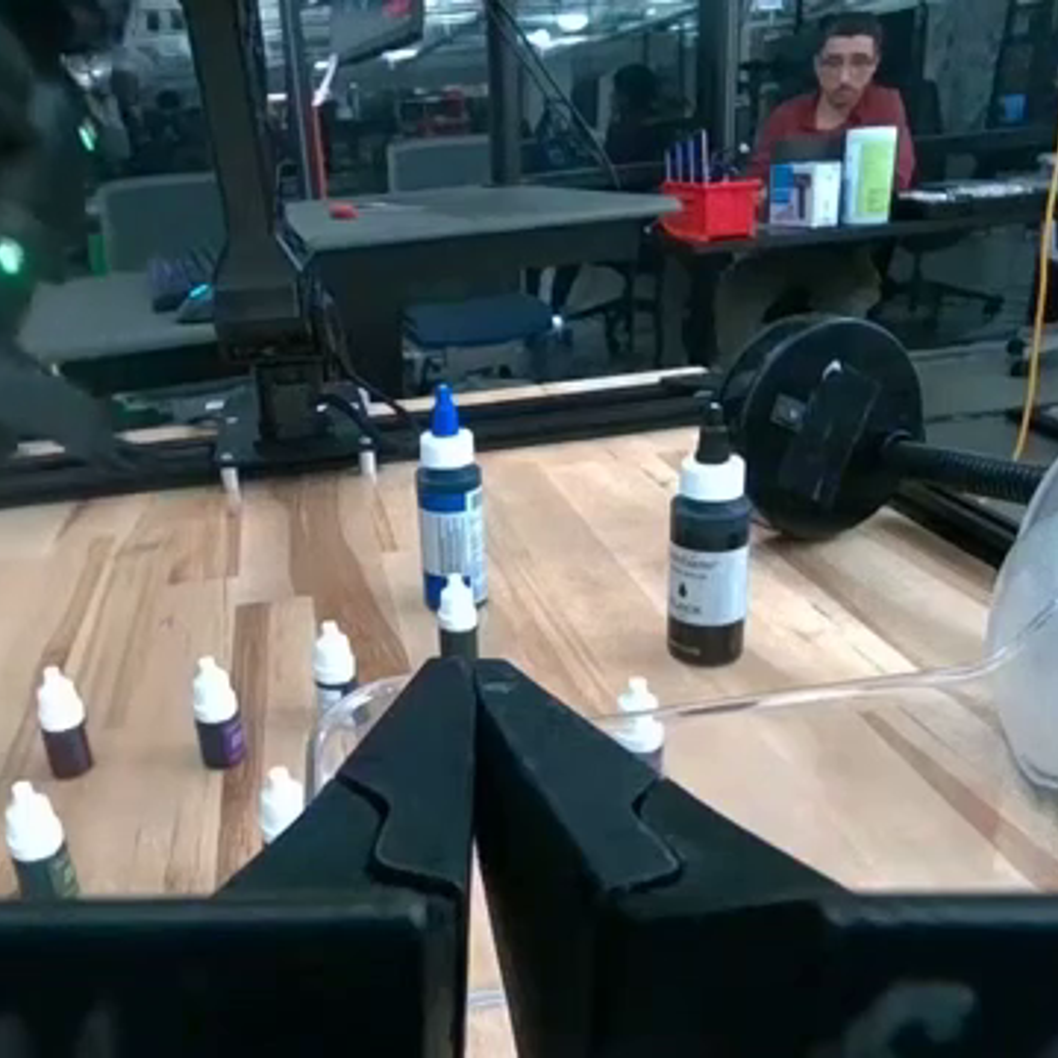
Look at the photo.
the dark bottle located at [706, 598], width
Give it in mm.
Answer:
33mm
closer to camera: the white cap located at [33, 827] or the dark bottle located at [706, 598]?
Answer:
The white cap
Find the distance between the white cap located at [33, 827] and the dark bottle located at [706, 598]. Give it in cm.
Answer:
29.5cm
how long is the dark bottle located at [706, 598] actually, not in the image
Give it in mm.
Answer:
119mm
